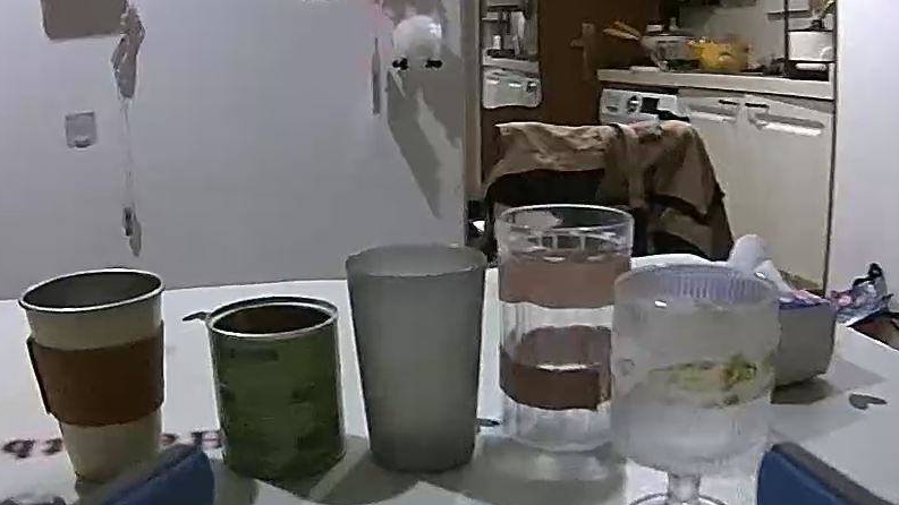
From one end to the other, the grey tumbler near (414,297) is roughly 4.9 inches.
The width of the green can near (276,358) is 2.6 inches.
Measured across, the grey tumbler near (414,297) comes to 2.5 inches.
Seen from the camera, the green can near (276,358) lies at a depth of 16.5 inches.
